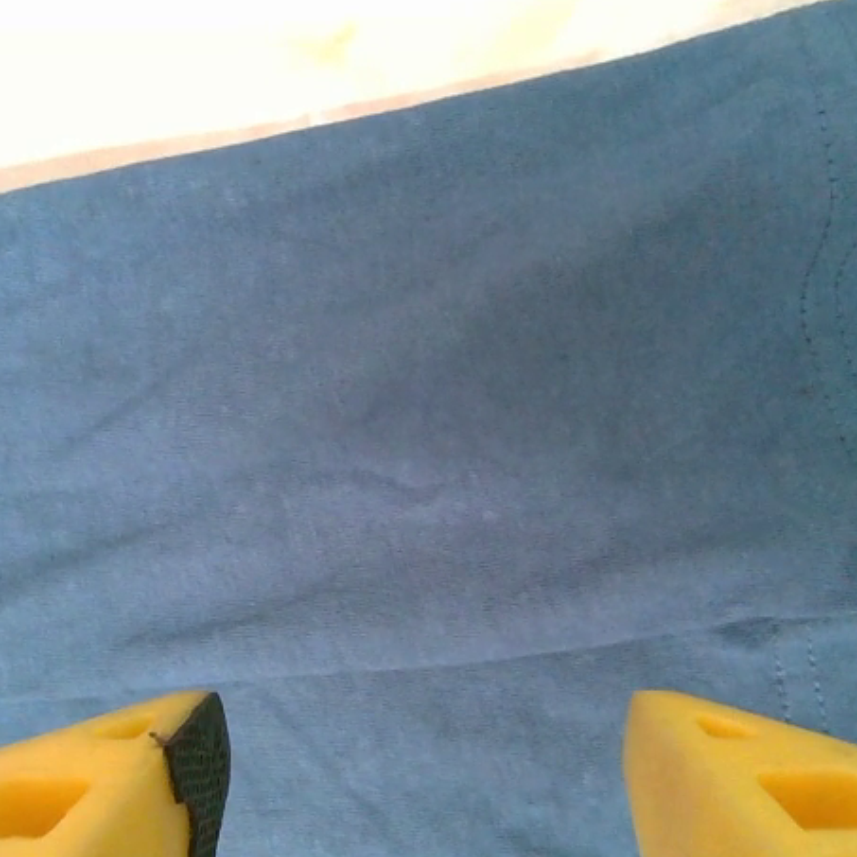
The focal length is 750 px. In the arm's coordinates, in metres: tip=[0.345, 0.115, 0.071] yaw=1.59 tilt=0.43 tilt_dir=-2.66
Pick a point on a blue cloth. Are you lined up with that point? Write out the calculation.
Blue cloth: at (430, 430)
Spot straight below the gripper: (482, 601)
Error right in the image ~ -0.011 m
Error up in the image ~ 0.034 m
Image right, in the arm's axes = (cos(yaw), sin(yaw)) = (cos(1.59), sin(1.59)) = (-0.019, 1.000)
Image up, in the arm's axes = (-sin(yaw), cos(yaw)) = (-1.000, -0.019)
Move = error right * image right + error up * image up = -0.011 * (-0.019, 1.000) + 0.034 * (-1.000, -0.019) = (-0.034, -0.012) m
Target = tip + move = (0.345, 0.115) + (-0.034, -0.012) = (0.311, 0.103) m
Length of the move = sqrt((-0.034)**2 + (-0.012)**2) = 0.036 m
Lined up (within 0.02 m)? 0.036 >= 0.02, so no
